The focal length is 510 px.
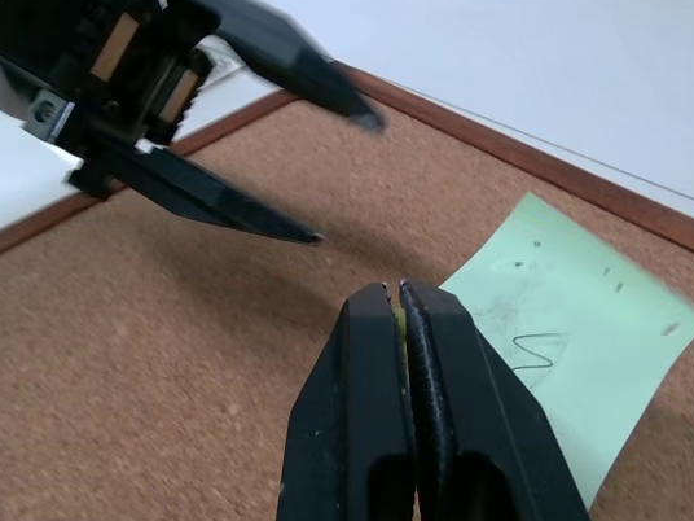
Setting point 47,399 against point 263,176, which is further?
point 263,176

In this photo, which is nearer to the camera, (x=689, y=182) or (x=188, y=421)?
(x=188, y=421)

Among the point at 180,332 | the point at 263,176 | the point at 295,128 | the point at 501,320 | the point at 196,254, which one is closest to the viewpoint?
the point at 501,320

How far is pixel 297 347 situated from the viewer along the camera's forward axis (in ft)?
0.651

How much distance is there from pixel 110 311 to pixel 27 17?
0.410 ft

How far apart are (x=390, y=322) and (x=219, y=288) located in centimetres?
16.1

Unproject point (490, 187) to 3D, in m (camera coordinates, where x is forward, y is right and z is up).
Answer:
(0.252, 0.071, 0.036)

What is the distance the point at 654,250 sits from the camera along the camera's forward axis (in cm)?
21.3

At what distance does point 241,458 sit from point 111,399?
5.9 centimetres

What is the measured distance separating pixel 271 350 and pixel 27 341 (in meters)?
0.108

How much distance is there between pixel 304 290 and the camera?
0.715ft

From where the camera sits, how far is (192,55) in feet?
0.526

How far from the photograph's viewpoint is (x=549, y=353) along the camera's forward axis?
169 mm

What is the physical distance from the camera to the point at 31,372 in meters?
0.203

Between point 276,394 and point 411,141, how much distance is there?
0.164 m

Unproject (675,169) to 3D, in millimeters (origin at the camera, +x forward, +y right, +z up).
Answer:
(264, 171, 48)

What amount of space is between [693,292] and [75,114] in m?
0.226

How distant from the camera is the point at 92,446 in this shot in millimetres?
179

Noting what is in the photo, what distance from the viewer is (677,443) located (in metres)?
0.159

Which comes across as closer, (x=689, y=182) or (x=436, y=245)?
(x=436, y=245)

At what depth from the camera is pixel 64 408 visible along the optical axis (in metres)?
0.190

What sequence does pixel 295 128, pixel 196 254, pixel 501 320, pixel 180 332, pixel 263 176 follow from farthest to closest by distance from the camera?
pixel 295 128 → pixel 263 176 → pixel 196 254 → pixel 180 332 → pixel 501 320

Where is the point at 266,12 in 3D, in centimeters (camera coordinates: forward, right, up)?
(15.1, -2.4, 7.4)
